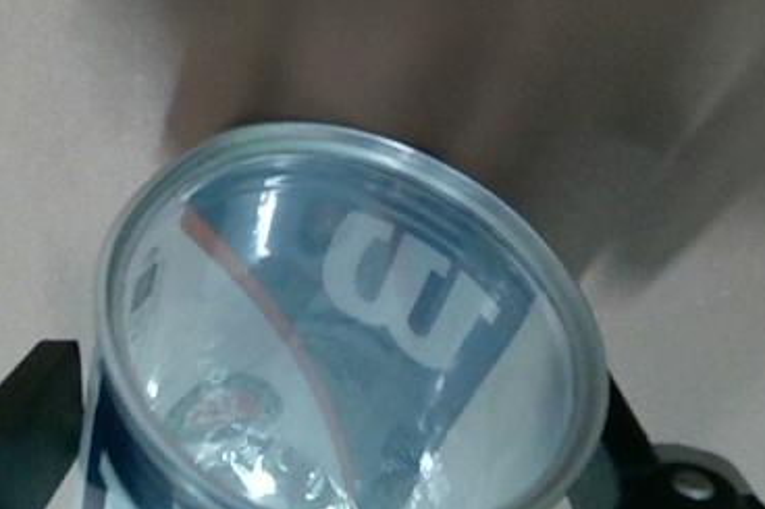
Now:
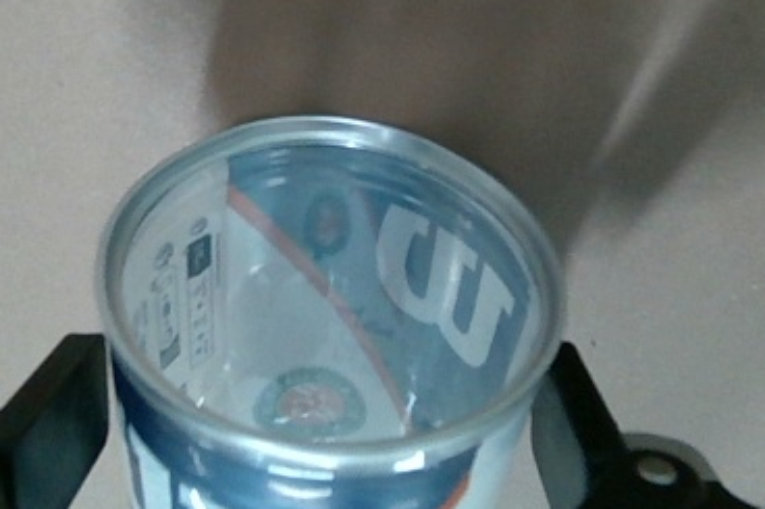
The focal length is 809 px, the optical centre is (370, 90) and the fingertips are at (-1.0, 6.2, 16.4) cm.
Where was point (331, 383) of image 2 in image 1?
[248, 386]
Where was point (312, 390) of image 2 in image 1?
[227, 395]
